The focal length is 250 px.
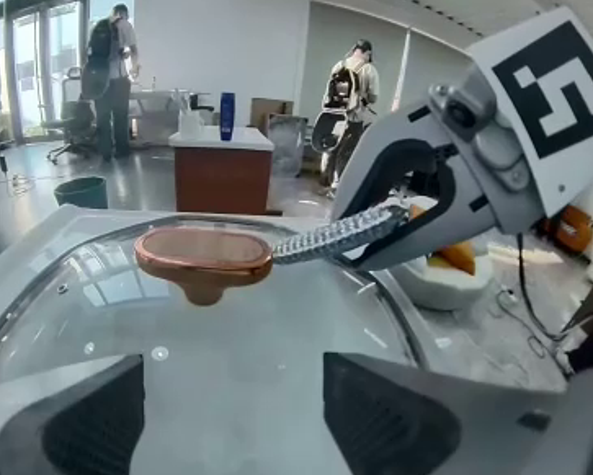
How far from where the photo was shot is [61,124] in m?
1.82

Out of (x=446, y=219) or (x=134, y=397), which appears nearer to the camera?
(x=134, y=397)

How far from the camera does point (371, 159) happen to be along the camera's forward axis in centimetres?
16.9

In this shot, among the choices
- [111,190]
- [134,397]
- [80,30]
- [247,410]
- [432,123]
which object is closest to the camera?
[134,397]

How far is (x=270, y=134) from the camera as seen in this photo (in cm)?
307.5

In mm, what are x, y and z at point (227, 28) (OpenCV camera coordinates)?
(-743, -2740, 2512)

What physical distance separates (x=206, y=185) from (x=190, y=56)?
2.84 metres

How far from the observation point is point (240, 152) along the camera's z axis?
0.93 meters

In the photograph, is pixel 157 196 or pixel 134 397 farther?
pixel 157 196

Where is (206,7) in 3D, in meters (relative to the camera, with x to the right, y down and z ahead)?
(-0.970, -2.987, 2.284)

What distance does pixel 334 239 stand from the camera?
14.4cm

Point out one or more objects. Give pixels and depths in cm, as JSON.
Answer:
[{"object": "knob", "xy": [203, 257], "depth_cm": 9.9}]

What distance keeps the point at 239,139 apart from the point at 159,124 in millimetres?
2583

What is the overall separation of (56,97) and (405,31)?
18.548ft

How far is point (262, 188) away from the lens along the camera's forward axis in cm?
104.6

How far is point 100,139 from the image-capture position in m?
2.17

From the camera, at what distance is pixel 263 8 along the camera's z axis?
98.93 inches

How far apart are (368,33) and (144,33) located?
124.80 inches
